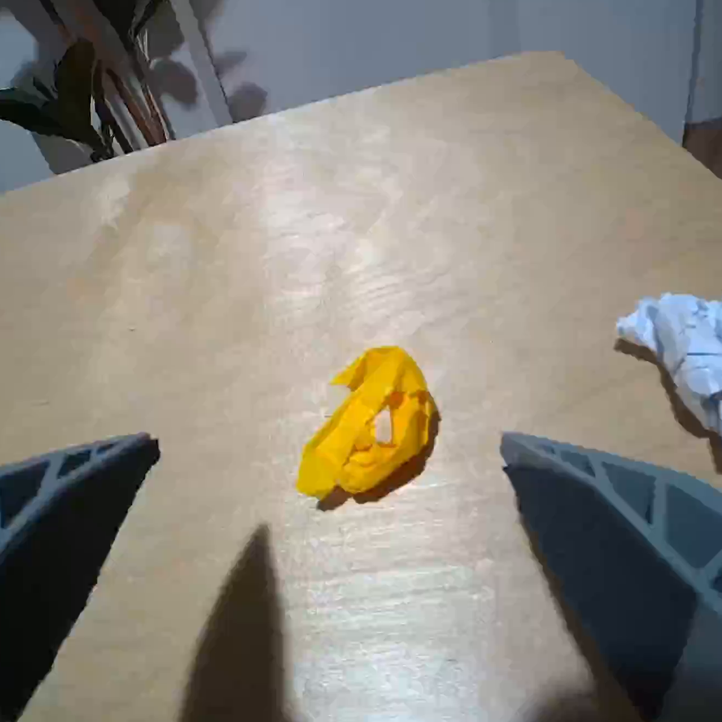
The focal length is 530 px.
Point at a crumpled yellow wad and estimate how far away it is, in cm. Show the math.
Location: (371, 427)
Edges: (347, 495), (407, 353)
Span in pixels = √((407 - 347)² + (495 - 353)²) = 154 px
Physical span ≈ 4.5 cm
Depth = focal length × physical span / span in pixels = 530 × 4.5 / 154 = 15.5 cm
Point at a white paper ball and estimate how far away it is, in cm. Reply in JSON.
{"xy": [717, 366], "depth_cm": 12.9}
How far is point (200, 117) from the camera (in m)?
1.37
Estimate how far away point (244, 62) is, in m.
1.47
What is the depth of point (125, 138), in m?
1.27
